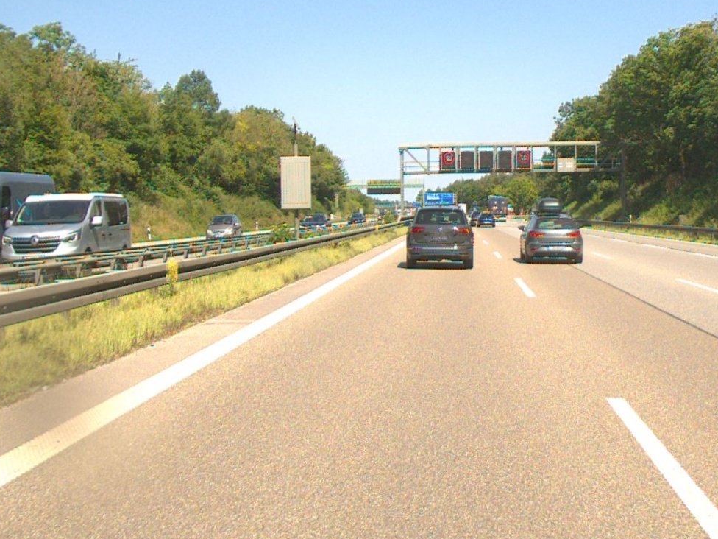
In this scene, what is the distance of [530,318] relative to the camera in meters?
17.2

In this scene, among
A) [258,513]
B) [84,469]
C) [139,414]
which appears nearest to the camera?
[258,513]

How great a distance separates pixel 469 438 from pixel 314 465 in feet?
4.39

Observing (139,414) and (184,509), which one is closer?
(184,509)

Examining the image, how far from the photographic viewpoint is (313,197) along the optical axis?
40.6 metres

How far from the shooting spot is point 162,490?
673 centimetres

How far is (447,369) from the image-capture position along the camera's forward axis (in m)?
11.6

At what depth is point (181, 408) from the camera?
30.9 ft

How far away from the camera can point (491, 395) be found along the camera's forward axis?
396 inches

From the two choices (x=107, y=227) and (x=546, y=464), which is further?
(x=107, y=227)

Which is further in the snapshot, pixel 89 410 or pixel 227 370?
pixel 227 370

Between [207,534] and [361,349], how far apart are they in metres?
7.70

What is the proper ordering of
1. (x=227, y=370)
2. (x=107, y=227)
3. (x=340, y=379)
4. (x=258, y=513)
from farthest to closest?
(x=107, y=227) → (x=227, y=370) → (x=340, y=379) → (x=258, y=513)

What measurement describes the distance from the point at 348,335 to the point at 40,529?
9042mm

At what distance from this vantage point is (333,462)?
743cm

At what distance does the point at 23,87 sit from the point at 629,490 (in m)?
75.0

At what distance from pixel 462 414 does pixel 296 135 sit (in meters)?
32.2

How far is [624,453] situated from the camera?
749cm

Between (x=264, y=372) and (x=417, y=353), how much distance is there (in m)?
2.10

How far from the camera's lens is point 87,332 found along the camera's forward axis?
40.2ft

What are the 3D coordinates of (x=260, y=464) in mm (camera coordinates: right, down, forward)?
(-587, 1124, 7359)

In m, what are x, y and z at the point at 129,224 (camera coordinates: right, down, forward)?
(-6.05, -1.14, 32.32)

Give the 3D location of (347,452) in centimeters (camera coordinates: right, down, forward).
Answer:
(-7, 112, 780)
